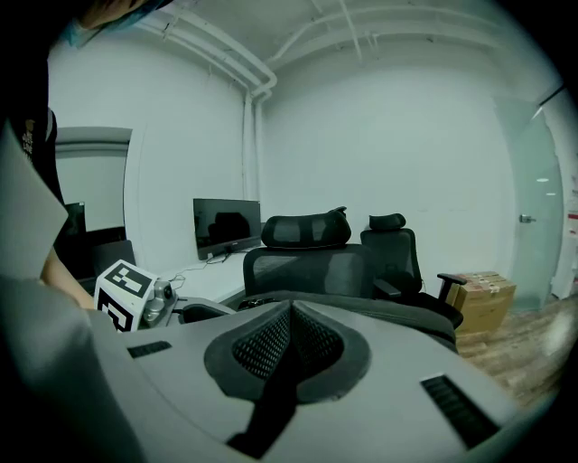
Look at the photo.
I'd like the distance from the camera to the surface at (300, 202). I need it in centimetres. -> 152.7 cm
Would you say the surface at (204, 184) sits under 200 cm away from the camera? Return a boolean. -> true
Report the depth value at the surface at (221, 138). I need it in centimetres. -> 116.2 cm
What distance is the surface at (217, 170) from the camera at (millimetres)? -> 1155 mm
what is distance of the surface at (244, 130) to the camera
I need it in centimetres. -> 138.0 cm
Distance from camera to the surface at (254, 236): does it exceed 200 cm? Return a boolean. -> false
